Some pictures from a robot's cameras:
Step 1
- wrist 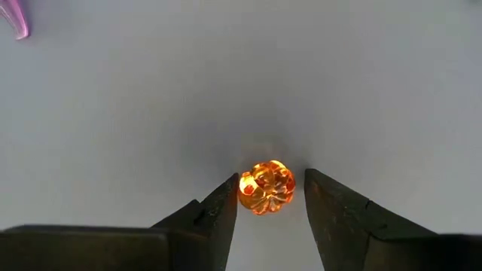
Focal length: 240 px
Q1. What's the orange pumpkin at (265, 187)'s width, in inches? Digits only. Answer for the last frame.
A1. 1.0

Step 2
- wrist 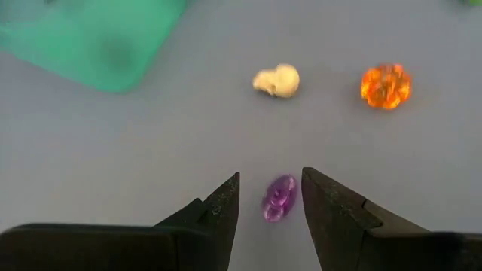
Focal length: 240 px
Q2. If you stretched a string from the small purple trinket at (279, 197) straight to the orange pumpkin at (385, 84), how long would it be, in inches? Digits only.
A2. 3.1

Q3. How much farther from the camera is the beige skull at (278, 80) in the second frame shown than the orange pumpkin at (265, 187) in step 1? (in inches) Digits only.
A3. 1.0

